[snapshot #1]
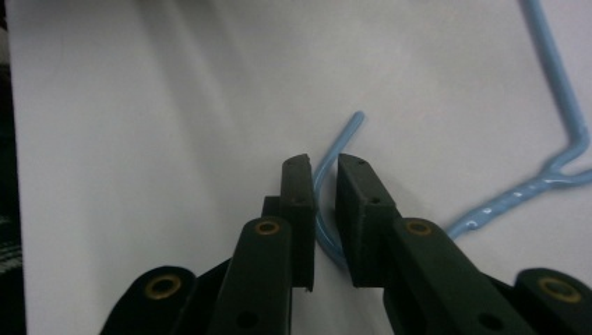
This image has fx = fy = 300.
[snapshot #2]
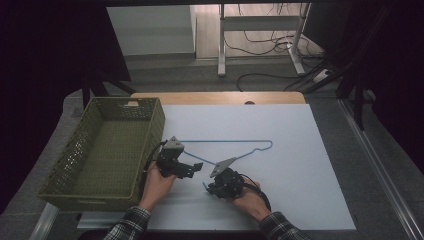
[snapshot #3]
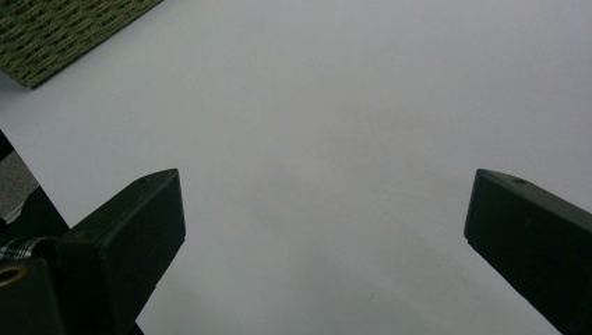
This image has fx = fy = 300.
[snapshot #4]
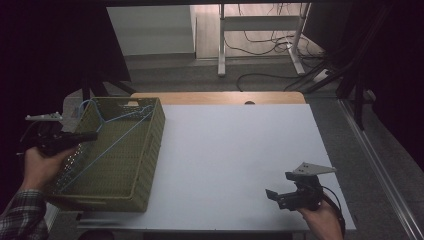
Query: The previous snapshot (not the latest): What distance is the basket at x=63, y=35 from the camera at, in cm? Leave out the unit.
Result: 32.9
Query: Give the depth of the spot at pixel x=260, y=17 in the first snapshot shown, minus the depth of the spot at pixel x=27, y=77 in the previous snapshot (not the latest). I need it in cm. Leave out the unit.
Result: -17.6
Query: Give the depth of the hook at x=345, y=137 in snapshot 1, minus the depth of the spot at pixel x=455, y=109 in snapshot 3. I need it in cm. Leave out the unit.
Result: -9.7
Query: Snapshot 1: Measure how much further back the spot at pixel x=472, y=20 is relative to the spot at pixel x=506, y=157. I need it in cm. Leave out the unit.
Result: 2.2
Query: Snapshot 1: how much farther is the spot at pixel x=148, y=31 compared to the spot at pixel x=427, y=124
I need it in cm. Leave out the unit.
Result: 3.4
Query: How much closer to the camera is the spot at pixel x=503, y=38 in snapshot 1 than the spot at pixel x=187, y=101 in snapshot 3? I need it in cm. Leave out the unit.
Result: 14.9
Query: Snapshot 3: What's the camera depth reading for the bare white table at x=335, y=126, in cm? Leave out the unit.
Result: 23.1
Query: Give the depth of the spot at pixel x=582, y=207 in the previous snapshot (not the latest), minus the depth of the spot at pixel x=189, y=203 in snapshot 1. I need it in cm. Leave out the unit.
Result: 4.8
